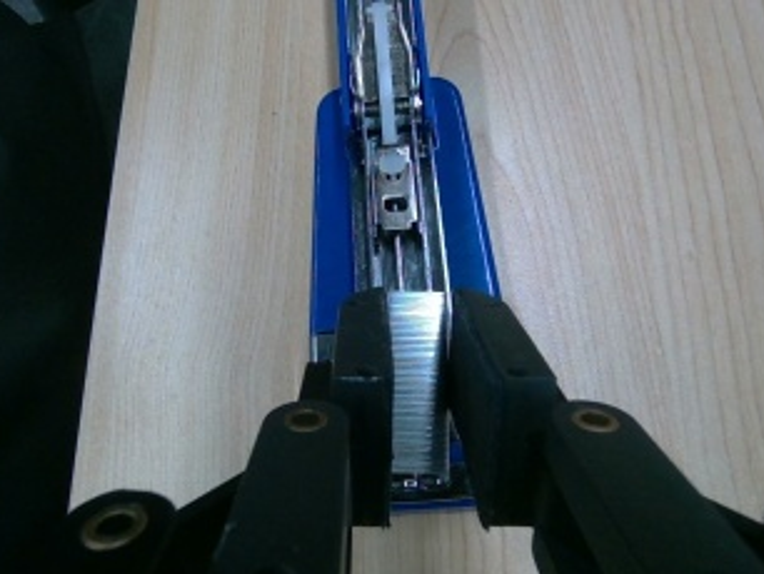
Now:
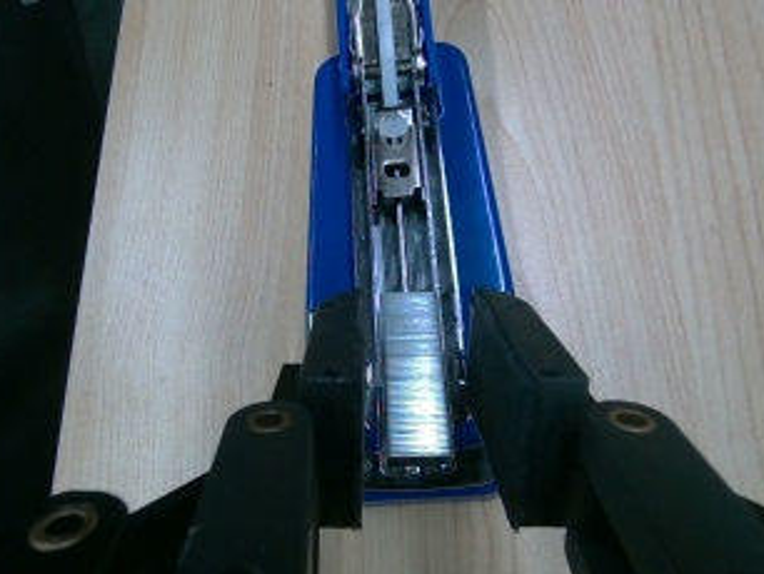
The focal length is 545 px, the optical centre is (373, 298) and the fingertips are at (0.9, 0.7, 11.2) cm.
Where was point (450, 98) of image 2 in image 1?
[445, 133]
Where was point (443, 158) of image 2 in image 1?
[438, 188]
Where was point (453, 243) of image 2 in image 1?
[447, 270]
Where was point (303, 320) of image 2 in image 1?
[307, 341]
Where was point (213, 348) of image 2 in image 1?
[221, 367]
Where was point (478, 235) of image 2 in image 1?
[471, 263]
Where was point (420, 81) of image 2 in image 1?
[417, 119]
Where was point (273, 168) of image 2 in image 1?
[277, 195]
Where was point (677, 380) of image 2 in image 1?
[656, 398]
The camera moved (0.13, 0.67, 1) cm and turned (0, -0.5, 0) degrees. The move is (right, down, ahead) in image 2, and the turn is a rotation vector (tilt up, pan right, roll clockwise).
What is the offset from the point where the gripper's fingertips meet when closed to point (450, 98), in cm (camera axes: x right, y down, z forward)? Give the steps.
Match in image 1: (445, 133)
Lens distortion: small
With the camera's turn undone = (445, 133) rotated by (0, 0.5, 0) degrees = (450, 133)
Shift in y = 133 - 98 = 35 px
Pixels from centre = 133 - 298 = -165 px
Depth = (focal length * move down - pixels from centre * move ahead) / shift = (545 * 0.67 - (-165) * 1) / 35 = (365.15 - (-165)) / 35 = 530.15 / 35 = 15.1 cm
Right of the camera = (x - centre x) * depth / focal length = (450 - 373) * 15.1 / 545 = 2.1 cm
Down from the camera = (y - centre y) * depth / focal length = (98 - 298) * 15.1 / 545 = -5.5 cm
From the fingertips = (right, down, depth) - fingertips = (2.1, -5.5, 15.1) - (0.9, 0.7, 11.2) = (1.2, -6.2, 3.9) cm
Would the fingertips close on that exact spot? no
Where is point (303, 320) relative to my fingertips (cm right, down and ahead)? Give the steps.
Match in image 1: (307, 341)
Lens distortion: small
With the camera's turn undone = (307, 341) rotated by (0, 0.5, 0) degrees = (312, 341)
Shift in y = 341 - 320 = 21 px
Pixels from centre = 341 - 298 = 43 px
Depth = (focal length * move down - pixels from centre * move ahead) / shift = (545 * 0.67 - 43 * 1) / 21 = (365.15 - 43) / 21 = 322.15 / 21 = 15.3 cm
Right of the camera = (x - centre x) * depth / focal length = (303 - 373) * 15.3 / 545 = -2.0 cm
Down from the camera = (y - centre y) * depth / focal length = (320 - 298) * 15.3 / 545 = 0.6 cm
From the fingertips = (right, down, depth) - fingertips = (-2.0, 0.6, 15.3) - (0.9, 0.7, 11.2) = (-2.9, -0.1, 4.1) cm
Would the fingertips close on that exact spot? no
